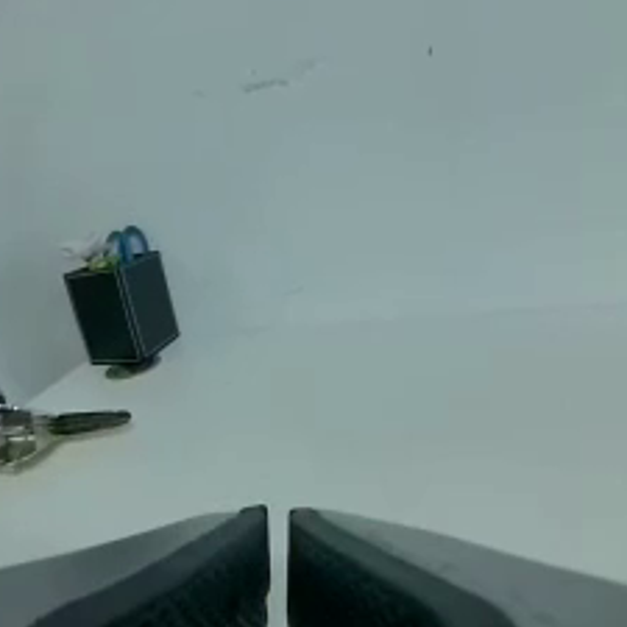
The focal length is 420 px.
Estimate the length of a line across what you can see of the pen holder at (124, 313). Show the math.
Physical size ≈ 11.8 cm
Edge pixels: (79, 326), (171, 302)
Apparent size = √((171 − 79)² + (326 − 302)²) = 95 px
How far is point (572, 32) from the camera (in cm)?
34.2
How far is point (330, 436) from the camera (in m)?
0.309
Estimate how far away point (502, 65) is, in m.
0.375
